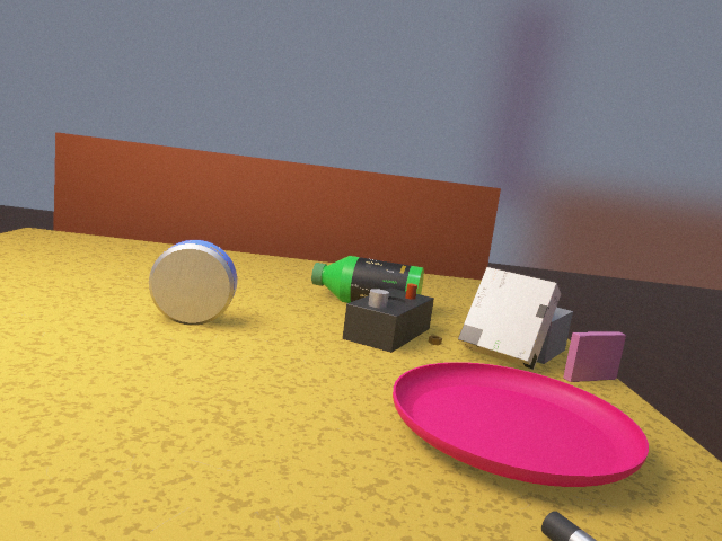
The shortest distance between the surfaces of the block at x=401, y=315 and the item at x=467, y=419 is 8.1 cm.
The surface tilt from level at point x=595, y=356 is 90 degrees.
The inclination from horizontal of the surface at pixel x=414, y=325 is 90 degrees.
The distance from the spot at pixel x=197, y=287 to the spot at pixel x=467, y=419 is 29.9 cm.
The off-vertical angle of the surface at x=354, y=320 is 0 degrees.
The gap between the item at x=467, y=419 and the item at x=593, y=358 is 6.5 cm.
